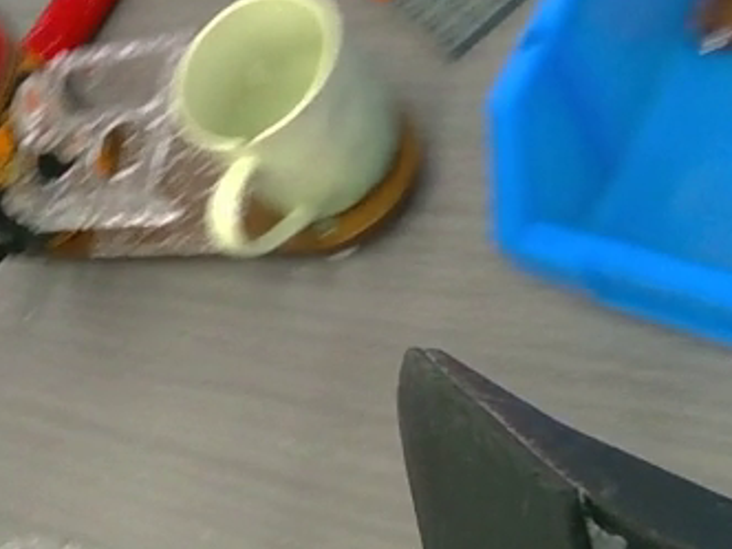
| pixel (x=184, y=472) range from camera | 50.1 cm |
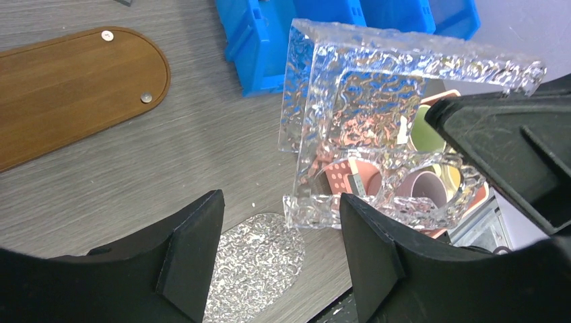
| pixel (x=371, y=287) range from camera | 9.6 cm |
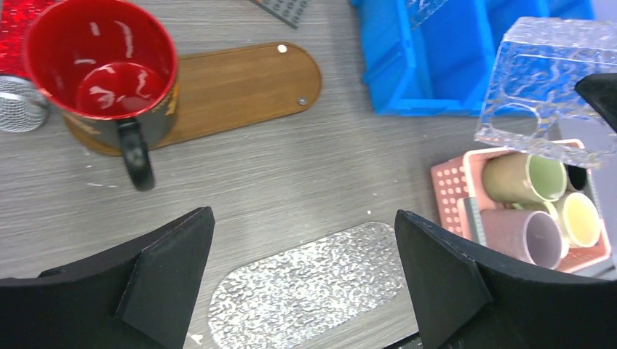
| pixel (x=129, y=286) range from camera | 8.0 cm |
